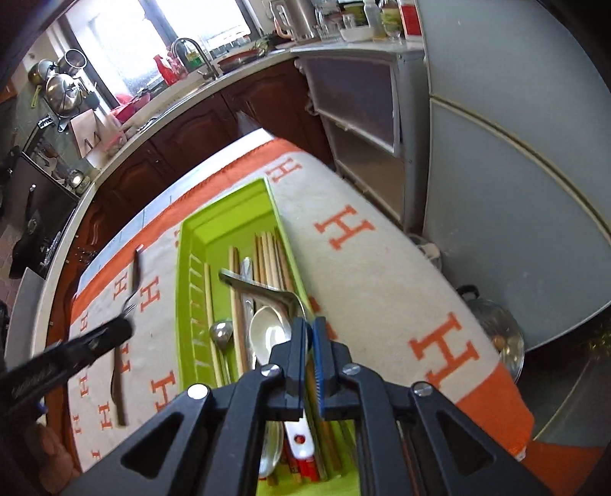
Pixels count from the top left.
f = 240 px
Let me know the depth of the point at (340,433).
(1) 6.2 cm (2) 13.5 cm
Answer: 2
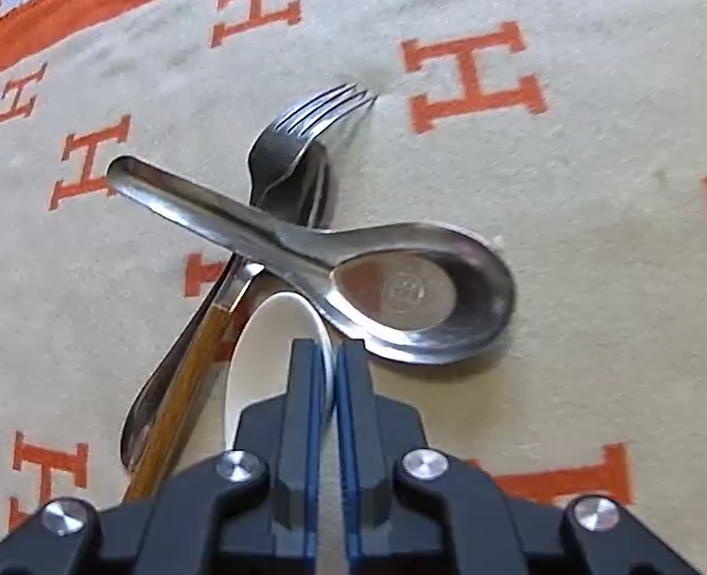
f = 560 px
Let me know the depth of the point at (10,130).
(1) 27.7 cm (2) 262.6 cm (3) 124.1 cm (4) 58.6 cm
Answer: 1
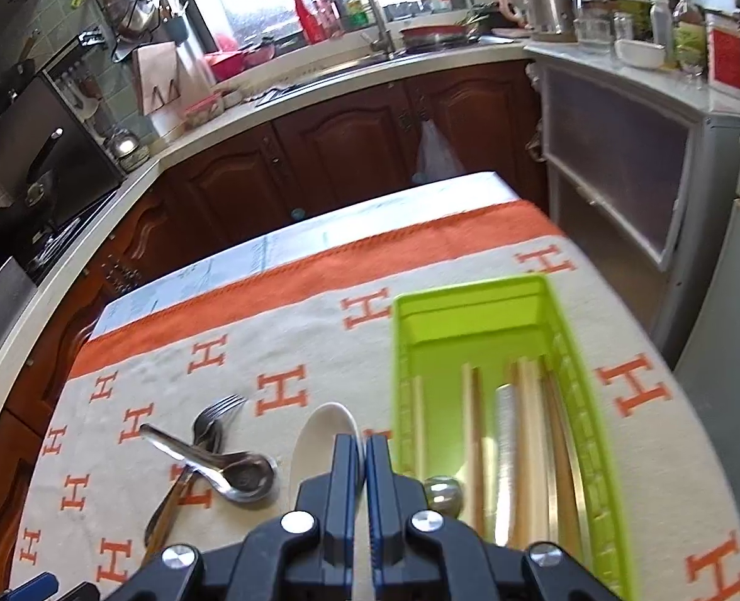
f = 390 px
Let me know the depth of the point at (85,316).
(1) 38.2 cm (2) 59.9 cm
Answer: 2
